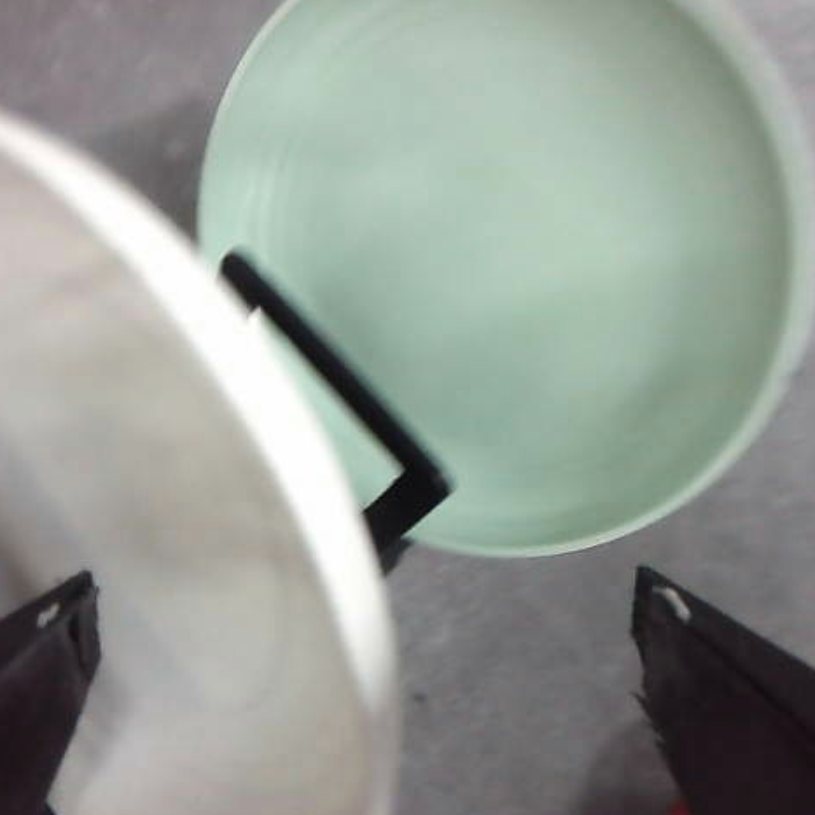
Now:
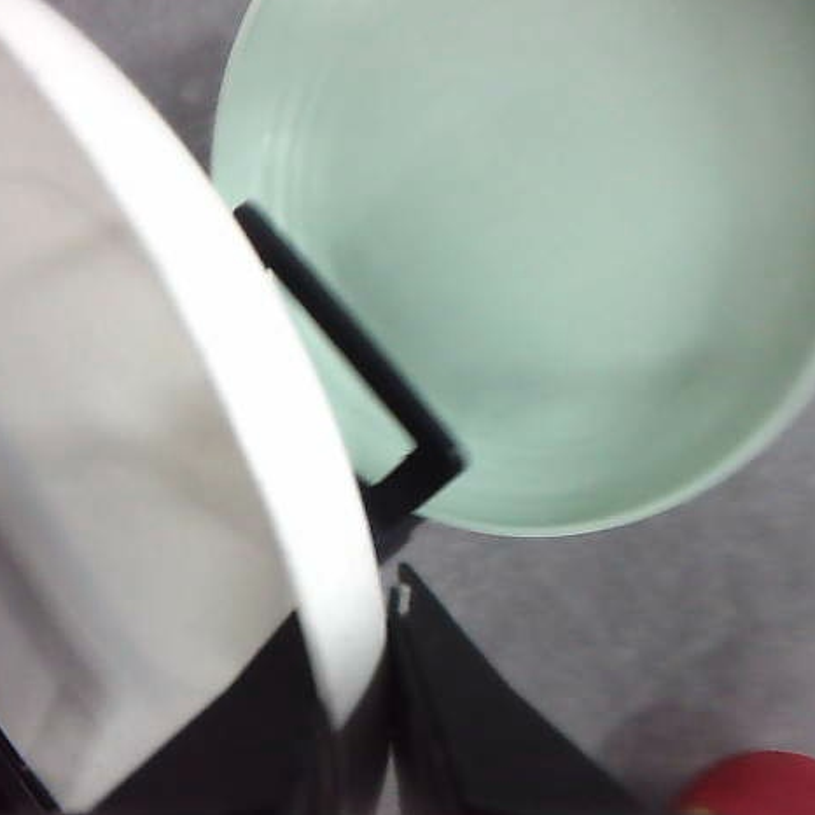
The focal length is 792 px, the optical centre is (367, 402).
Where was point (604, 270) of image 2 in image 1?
[572, 302]
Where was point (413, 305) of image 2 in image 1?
[396, 340]
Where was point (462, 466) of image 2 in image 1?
[448, 489]
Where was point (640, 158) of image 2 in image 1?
[601, 199]
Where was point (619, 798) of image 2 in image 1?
on the gripper
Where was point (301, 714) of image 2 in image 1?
on the gripper
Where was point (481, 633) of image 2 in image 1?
[471, 656]
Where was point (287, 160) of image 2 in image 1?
[274, 208]
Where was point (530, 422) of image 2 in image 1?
[510, 447]
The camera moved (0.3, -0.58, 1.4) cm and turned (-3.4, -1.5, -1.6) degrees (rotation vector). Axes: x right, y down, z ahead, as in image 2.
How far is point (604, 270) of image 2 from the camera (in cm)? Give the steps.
Match in image 1: (572, 302)
Lens distortion: small
Corrected for the turn = (572, 302) rotated by (3.4, 1.5, 1.6) degrees = (600, 259)
Parallax in y = 259 - 270 = -11 px
Pixels from centre = 259 - 402 = -143 px
Depth = (focal length × move down - pixels from centre × move ahead) / parallax = (792 × (-0.58) - (-143) × 1.4) / (-11) = (-459.36 - (-200.2)) / (-11) = -259.16 / (-11) = 23.6 cm
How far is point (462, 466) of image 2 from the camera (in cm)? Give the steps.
Match in image 1: (448, 489)
Lens distortion: small
Corrected for the turn = (448, 489) rotated by (3.4, 1.5, 1.6) degrees = (467, 444)
Parallax in y = 444 - 466 = -22 px
Pixels from centre = 444 - 402 = 42 px
Depth = (focal length × move down - pixels from centre × move ahead) / parallax = (792 × (-0.58) - 42 × 1.4) / (-22) = (-459.36 - 58.8) / (-22) = -518.16 / (-22) = 23.6 cm
